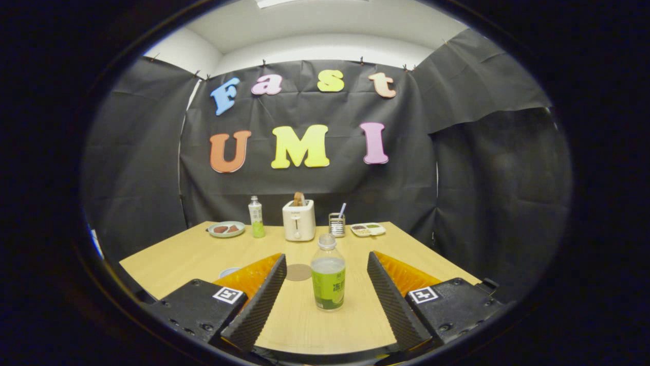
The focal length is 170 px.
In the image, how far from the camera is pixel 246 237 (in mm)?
645

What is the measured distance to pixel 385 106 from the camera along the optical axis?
960 millimetres

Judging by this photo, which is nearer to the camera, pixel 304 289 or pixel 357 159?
pixel 304 289

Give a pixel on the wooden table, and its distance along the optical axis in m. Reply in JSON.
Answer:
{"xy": [201, 251], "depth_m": 0.438}

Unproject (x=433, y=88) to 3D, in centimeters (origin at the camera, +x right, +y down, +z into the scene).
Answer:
(73.7, -75.3, 75.3)

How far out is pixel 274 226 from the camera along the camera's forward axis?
2.789 ft

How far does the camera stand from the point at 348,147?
3.091 ft

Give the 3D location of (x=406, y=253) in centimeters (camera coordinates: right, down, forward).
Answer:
(26.5, 26.5, 44.8)

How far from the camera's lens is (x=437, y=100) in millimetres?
767

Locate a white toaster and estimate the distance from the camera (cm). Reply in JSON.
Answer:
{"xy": [299, 220], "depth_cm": 62.6}

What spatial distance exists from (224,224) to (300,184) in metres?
0.502

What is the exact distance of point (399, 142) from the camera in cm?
96.0

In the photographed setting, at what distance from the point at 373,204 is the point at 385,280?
2.927 ft

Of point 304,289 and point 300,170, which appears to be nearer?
point 304,289

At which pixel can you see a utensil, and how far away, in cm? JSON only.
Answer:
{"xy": [336, 224], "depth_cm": 70.1}

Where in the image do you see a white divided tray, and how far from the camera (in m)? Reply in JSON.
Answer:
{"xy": [368, 229], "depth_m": 0.706}

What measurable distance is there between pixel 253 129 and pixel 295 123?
10.91 inches

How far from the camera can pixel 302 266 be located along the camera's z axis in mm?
430

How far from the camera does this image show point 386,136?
3.091ft

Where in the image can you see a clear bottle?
(328, 273)

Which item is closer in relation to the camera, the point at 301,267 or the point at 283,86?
the point at 301,267

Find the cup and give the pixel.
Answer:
(229,271)

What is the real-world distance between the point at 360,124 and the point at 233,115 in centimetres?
86.0
